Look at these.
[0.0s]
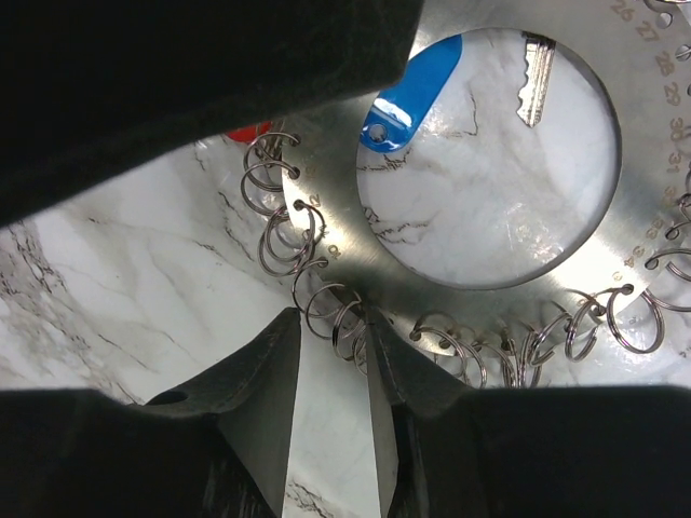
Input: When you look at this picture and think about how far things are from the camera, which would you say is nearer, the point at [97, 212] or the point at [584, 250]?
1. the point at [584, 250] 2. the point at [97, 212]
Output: 1
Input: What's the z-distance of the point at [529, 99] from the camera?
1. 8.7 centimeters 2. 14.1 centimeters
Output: 2
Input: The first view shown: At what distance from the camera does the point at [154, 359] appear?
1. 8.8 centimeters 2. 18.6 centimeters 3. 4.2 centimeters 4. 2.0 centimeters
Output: 2
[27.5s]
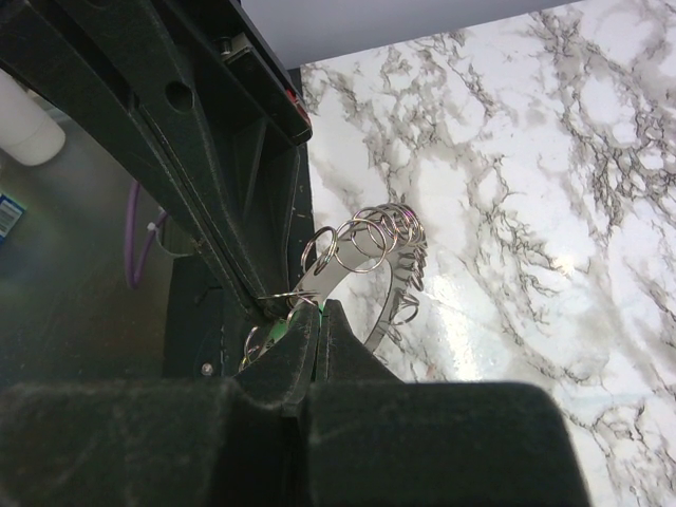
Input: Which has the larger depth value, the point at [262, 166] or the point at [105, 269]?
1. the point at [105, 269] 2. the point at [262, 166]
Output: 1
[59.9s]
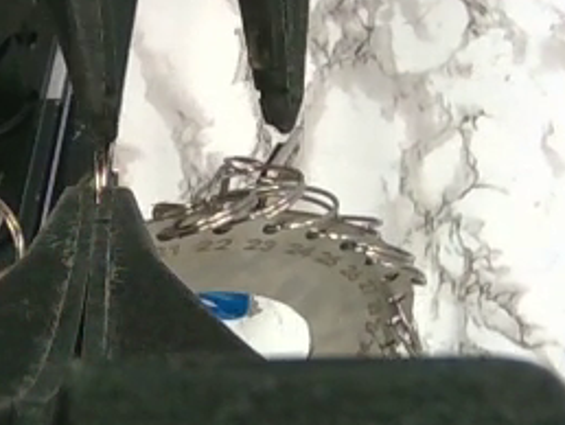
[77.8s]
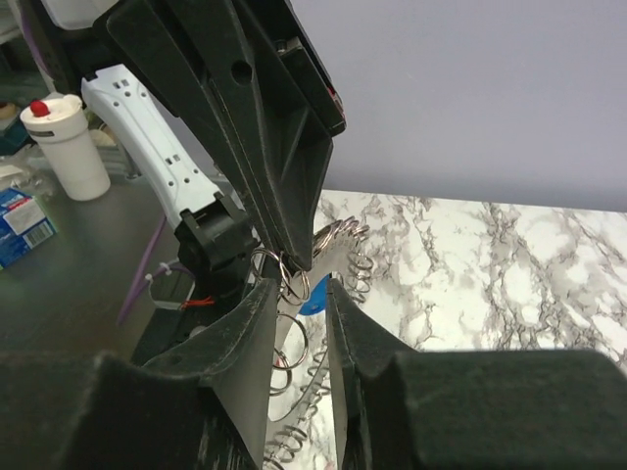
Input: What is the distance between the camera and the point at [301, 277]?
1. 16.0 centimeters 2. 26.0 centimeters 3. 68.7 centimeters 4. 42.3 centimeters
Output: 1
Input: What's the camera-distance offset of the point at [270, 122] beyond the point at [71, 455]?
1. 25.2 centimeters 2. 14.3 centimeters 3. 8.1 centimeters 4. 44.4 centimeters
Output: 2
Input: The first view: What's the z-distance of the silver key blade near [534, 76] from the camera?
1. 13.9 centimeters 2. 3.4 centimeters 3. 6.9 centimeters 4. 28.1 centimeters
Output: 1
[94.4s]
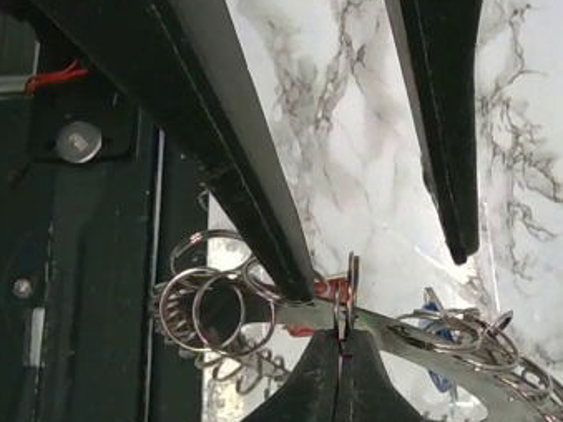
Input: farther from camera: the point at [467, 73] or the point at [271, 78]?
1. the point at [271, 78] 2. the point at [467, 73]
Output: 1
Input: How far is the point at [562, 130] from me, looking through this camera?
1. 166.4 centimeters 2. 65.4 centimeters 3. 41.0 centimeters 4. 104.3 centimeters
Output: 3
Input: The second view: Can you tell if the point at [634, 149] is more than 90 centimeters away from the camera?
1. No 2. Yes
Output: 1
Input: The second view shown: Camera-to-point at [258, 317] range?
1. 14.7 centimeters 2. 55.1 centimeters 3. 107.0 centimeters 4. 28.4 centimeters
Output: 1
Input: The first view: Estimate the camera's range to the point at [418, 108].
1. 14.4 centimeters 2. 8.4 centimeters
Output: 1
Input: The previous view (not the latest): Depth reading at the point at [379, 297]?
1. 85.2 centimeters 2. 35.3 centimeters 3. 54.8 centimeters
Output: 3
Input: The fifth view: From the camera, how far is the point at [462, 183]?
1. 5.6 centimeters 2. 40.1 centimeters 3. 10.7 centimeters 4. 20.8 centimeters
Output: 3
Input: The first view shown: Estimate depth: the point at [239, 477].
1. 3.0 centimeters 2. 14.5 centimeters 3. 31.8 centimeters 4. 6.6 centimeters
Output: 4
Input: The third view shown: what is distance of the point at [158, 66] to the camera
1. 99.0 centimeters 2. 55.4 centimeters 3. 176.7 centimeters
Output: 2
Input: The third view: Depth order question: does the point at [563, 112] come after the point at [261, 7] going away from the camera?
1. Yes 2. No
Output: 1
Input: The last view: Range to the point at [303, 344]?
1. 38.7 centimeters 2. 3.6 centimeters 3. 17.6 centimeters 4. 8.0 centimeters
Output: 1
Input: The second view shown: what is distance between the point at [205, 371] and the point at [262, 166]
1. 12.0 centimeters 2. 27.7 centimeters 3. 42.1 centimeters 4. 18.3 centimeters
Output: 2
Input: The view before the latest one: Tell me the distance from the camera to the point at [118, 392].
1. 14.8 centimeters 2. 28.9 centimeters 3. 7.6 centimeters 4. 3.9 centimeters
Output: 4
